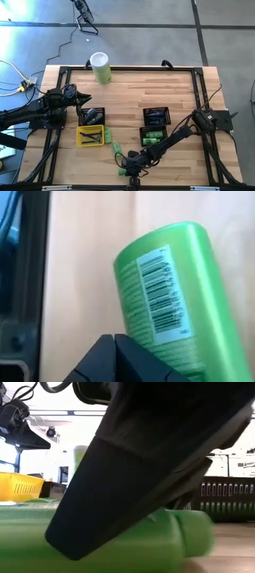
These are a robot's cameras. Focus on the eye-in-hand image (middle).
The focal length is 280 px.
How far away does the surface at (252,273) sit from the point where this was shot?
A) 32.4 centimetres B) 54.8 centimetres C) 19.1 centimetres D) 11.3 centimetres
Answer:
D) 11.3 centimetres
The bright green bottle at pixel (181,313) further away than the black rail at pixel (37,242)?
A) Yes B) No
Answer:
B) No
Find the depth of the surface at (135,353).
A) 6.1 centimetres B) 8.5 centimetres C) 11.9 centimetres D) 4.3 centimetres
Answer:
B) 8.5 centimetres
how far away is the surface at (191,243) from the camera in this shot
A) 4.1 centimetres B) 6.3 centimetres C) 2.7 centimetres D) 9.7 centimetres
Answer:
D) 9.7 centimetres
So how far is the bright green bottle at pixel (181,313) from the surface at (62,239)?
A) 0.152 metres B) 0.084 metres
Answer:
B) 0.084 metres
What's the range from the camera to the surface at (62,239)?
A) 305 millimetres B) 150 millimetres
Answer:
B) 150 millimetres
